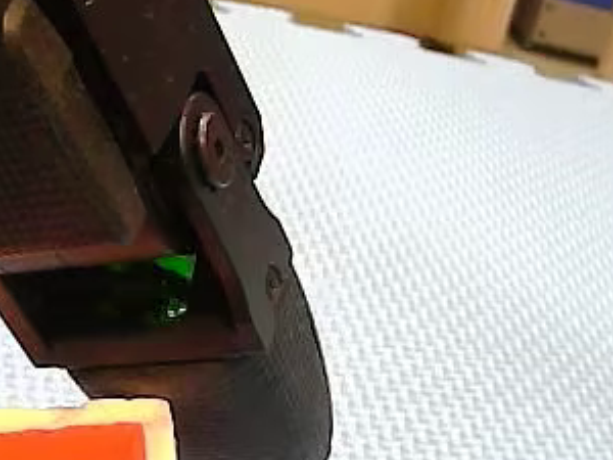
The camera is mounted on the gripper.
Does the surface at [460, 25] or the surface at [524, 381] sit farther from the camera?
The surface at [460, 25]
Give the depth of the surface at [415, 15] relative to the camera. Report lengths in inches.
~104.6 inches
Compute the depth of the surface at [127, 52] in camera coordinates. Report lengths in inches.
~4.5 inches
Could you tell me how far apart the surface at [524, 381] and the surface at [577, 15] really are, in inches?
~97.1 inches
